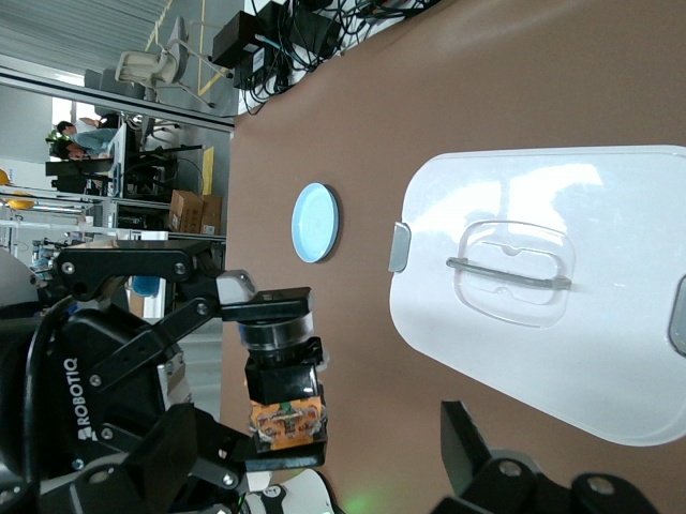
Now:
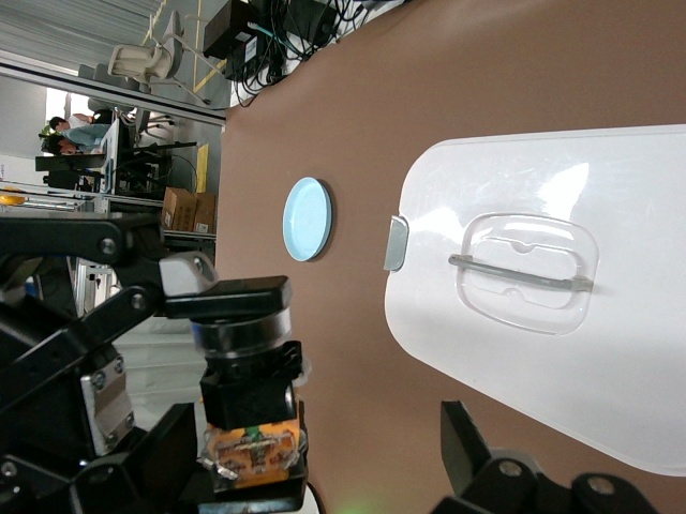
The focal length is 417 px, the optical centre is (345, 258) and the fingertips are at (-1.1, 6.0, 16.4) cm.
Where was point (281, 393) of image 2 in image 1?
[307, 377]
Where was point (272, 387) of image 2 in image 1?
[300, 372]
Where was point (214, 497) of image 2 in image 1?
[257, 456]
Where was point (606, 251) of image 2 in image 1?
[581, 254]
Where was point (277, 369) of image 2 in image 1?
[303, 359]
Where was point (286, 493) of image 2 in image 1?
[312, 452]
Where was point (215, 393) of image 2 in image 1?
[257, 377]
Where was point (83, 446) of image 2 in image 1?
[158, 417]
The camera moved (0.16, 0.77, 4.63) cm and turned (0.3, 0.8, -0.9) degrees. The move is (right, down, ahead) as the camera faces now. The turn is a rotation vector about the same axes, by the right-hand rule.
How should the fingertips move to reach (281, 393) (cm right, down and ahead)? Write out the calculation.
Same point in image 1: (307, 377)
Lens distortion: small
Without the rotation = (307, 377) rotated by (-0.3, -0.8, 0.9) degrees = (299, 379)
Disparity in x = 299 − 281 = 18 px
Pixels from centre = 299 − 345 = -46 px
Depth = (focal length × move right − pixels from centre × move ahead) / disparity = (417 × 0.16 − (-46) × 4.63) / 18 = (66.72 − (-212.98)) / 18 = 279.7 / 18 = 15.5 cm
Right of the camera = (x − centre x) × depth / focal length = (281 − 345) × 15.5 / 417 = -2.4 cm
Down from the camera = (y − centre y) × depth / focal length = (393 − 258) × 15.5 / 417 = 5.0 cm
From the fingertips = (right, down, depth) − fingertips = (-2.4, 5.0, 15.5) − (-1.1, 6.0, 16.4) = (-1.3, -1.0, -0.9) cm
If I closed now, would that point be between the fingertips? yes
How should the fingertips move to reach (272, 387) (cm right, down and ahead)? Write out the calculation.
Same point in image 1: (300, 372)
Lens distortion: small
Without the rotation = (300, 372) rotated by (-0.3, -0.8, 0.9) degrees = (292, 374)
Disparity in x = 292 − 272 = 20 px
Pixels from centre = 292 − 345 = -53 px
Depth = (focal length × move right − pixels from centre × move ahead) / disparity = (417 × 0.16 − (-53) × 4.63) / 20 = (66.72 − (-245.39)) / 20 = 312.11 / 20 = 15.6 cm
Right of the camera = (x − centre x) × depth / focal length = (272 − 345) × 15.6 / 417 = -2.7 cm
Down from the camera = (y − centre y) × depth / focal length = (387 − 258) × 15.6 / 417 = 4.8 cm
From the fingertips = (right, down, depth) − fingertips = (-2.7, 4.8, 15.6) − (-1.1, 6.0, 16.4) = (-1.6, -1.2, -0.8) cm
If I closed now, would that point be between the fingertips? maybe
